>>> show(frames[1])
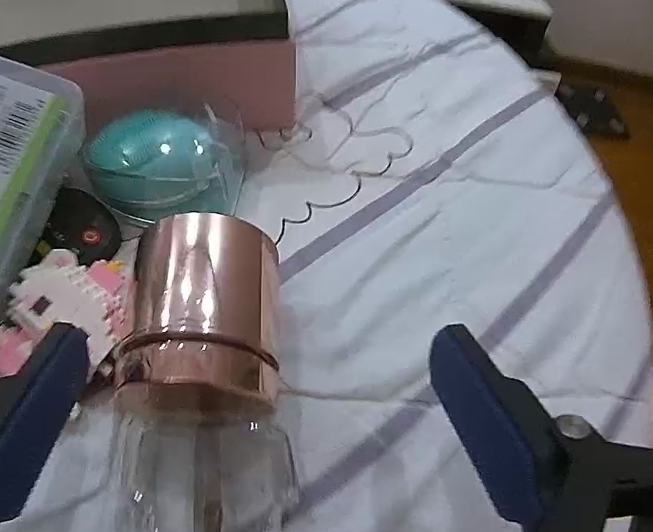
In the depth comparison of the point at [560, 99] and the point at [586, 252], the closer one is the point at [586, 252].
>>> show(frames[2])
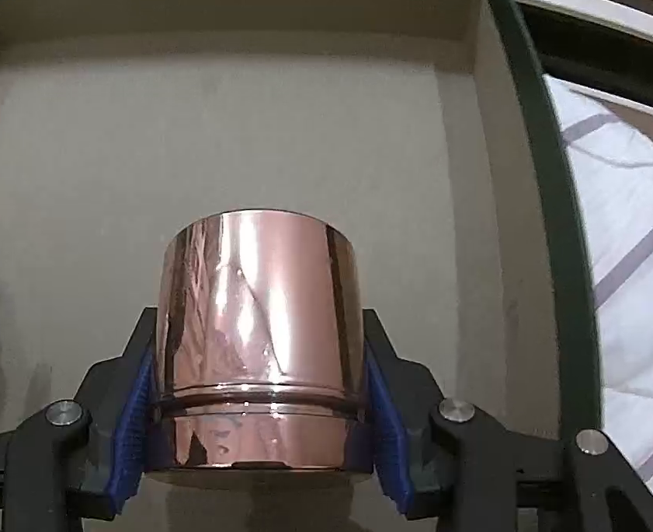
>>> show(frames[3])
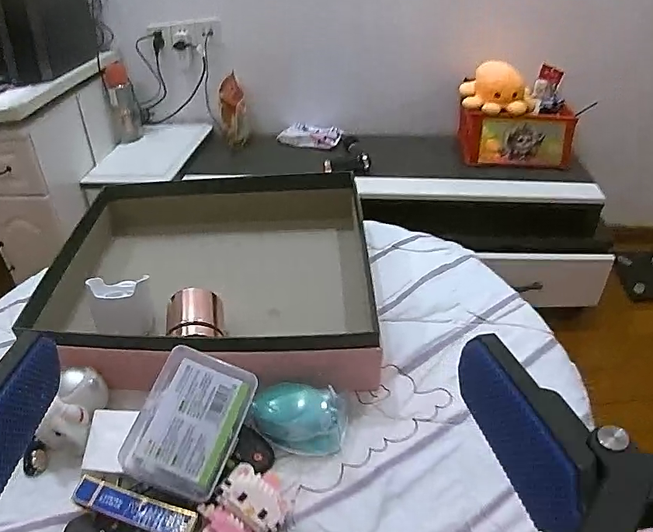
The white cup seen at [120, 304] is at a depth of 35 cm.
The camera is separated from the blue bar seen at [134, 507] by 24 cm.
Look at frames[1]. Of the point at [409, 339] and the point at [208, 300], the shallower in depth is the point at [208, 300].
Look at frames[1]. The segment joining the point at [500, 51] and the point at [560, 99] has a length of 137 cm.
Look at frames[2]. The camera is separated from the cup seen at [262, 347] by 9 cm.
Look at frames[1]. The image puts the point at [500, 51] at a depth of 27 cm.
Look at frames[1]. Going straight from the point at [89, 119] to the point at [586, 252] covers 22 cm.
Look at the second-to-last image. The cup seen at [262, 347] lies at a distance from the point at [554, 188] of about 9 cm.
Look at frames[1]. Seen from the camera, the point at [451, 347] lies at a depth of 10 cm.
